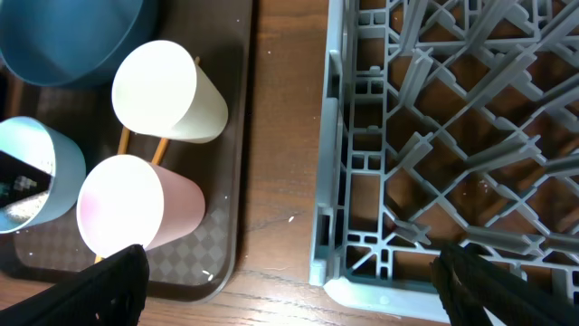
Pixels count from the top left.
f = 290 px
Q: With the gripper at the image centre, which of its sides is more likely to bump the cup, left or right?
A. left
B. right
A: A
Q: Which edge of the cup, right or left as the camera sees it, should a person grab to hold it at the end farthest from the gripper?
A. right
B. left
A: B
